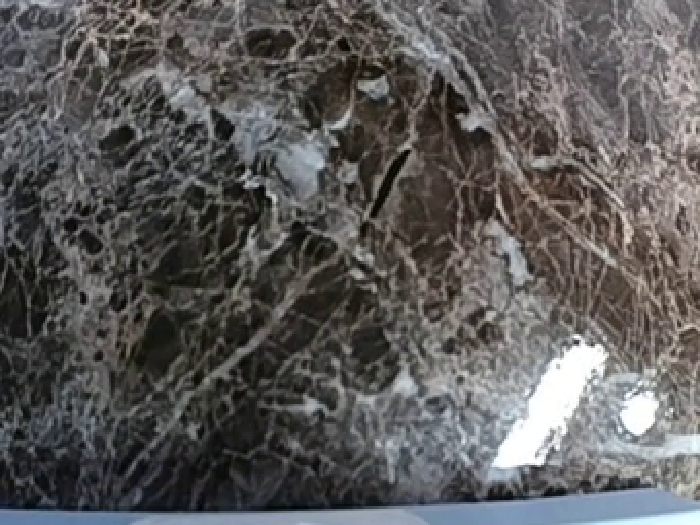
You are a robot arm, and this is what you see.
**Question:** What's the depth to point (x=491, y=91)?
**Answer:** That's 158mm.

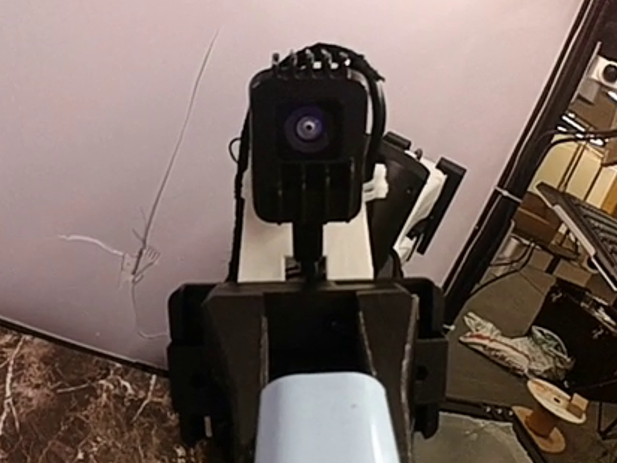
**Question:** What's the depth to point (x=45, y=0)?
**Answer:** That's 491mm.

